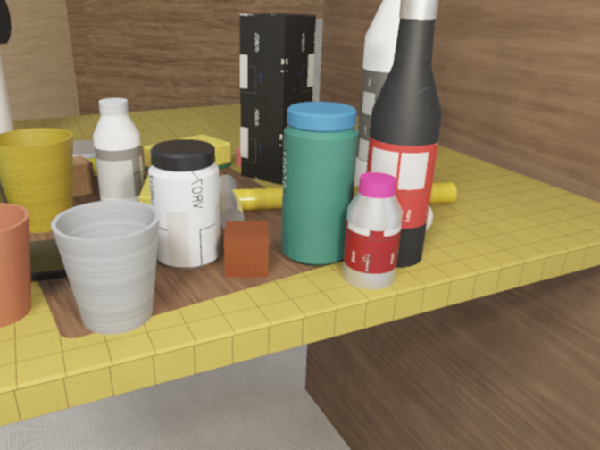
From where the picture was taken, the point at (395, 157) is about 46.0cm away.
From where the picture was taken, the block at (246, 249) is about 46.1cm away.
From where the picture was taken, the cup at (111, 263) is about 35.5cm away.
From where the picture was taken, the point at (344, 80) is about 119.9cm away.
